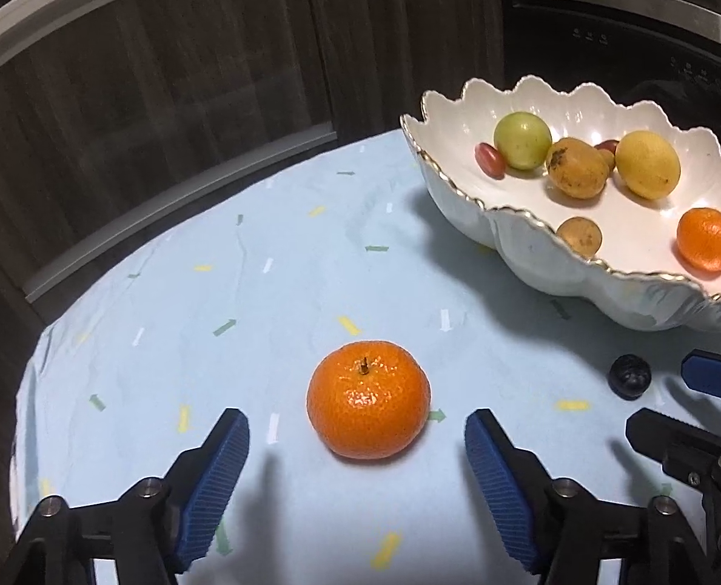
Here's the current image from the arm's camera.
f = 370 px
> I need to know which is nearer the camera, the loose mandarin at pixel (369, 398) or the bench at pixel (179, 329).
loose mandarin
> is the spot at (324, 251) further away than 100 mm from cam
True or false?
true
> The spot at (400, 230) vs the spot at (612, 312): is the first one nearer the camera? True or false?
false
